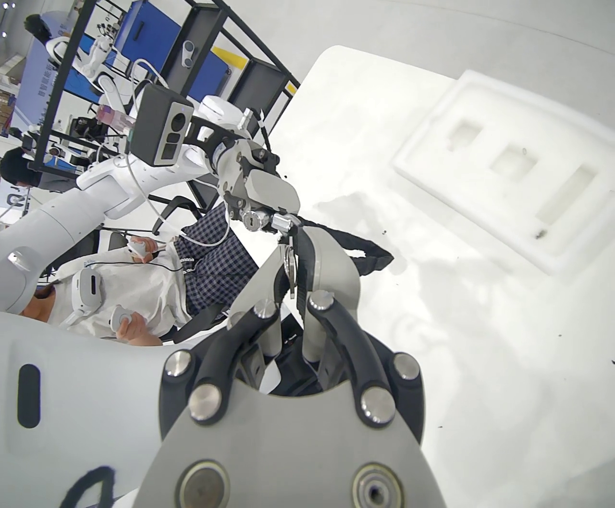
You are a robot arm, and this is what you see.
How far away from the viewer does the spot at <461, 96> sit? 386 mm
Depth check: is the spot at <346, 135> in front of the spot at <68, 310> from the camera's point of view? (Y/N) Y
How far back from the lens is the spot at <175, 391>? 62 mm
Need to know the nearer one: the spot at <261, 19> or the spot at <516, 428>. the spot at <516, 428>
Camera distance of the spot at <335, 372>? 76 mm
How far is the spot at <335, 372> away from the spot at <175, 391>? 49 mm
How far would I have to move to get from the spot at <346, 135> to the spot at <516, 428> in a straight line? 632 mm
